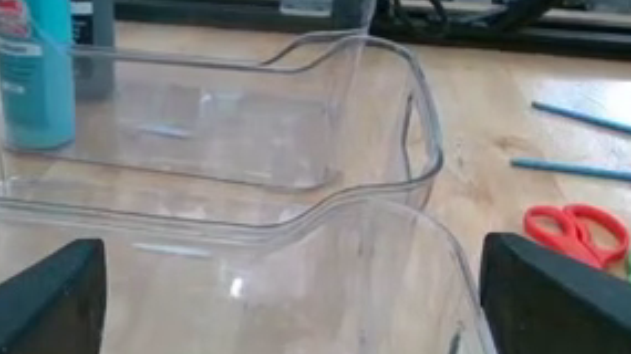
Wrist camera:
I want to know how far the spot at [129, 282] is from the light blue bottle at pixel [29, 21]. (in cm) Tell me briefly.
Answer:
It's about 20.8 centimeters.
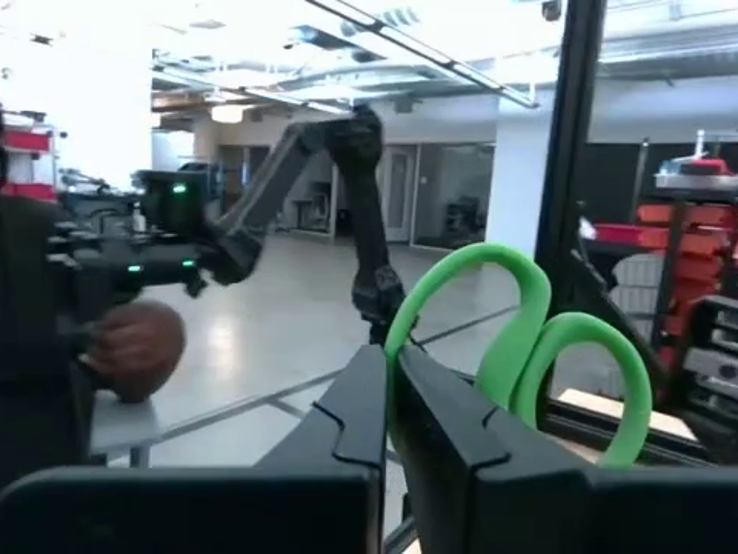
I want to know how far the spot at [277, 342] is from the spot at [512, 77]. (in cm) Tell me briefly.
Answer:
It's about 349.4 centimeters.
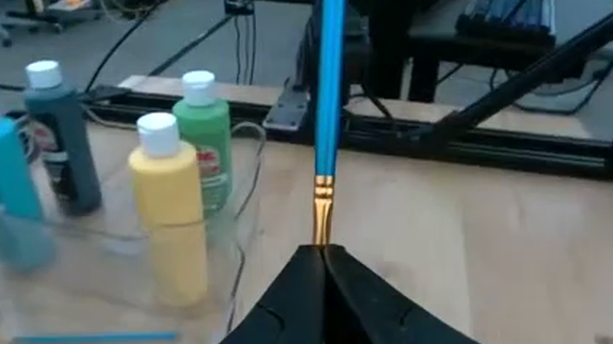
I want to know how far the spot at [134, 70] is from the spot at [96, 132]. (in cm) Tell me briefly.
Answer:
It's about 264.0 centimeters.
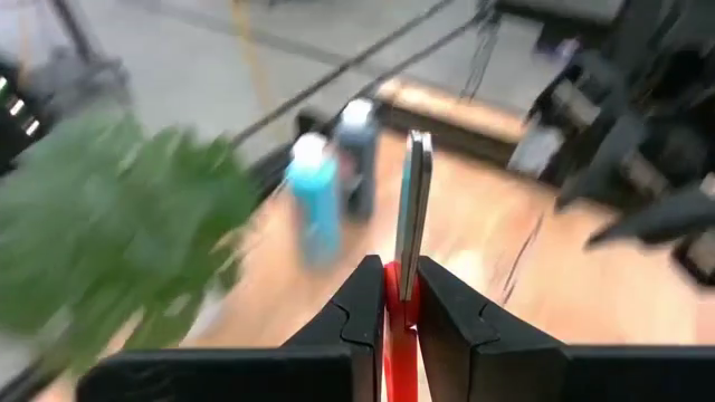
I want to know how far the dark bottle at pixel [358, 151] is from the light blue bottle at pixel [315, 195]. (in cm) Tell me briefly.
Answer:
It's about 8.6 centimeters.
